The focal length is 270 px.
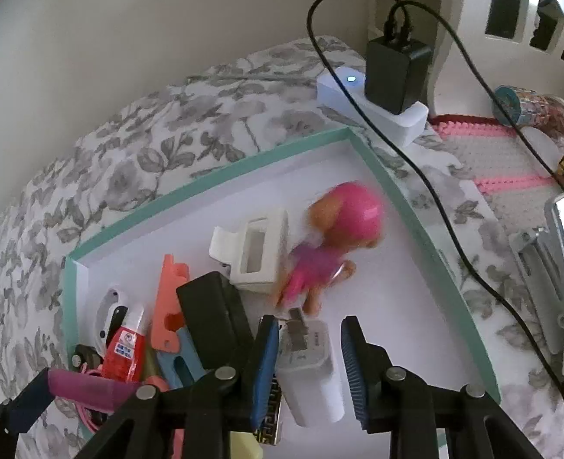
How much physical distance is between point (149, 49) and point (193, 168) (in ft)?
0.964

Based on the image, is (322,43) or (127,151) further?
(322,43)

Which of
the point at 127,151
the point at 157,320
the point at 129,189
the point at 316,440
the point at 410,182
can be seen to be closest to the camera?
the point at 316,440

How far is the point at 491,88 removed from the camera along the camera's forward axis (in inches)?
8.70

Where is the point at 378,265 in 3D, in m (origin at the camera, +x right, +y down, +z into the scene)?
(0.066, 0.024, 0.173)

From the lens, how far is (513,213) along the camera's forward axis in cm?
18.5

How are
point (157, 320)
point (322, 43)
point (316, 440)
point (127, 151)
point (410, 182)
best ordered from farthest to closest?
point (322, 43) > point (127, 151) > point (410, 182) > point (157, 320) > point (316, 440)

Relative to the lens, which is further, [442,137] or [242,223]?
[442,137]

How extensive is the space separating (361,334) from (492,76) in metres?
0.328

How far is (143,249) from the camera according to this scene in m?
0.217

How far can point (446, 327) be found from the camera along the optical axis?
14.3 centimetres

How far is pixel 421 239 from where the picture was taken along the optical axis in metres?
0.158

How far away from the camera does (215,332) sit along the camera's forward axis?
133 mm

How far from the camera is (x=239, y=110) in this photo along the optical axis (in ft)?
0.943

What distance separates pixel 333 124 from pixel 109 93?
41.3 cm

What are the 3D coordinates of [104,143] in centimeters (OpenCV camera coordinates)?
(-27.6, -13.7, 33.2)

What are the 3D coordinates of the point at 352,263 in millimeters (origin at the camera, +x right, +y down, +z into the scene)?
(47, 23, 174)

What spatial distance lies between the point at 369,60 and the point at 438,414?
0.235 m

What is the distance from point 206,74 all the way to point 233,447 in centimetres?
45.3

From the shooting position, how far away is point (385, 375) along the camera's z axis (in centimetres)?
7.1

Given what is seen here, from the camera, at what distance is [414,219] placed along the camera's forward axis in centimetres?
16.0

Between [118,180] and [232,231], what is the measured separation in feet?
0.601
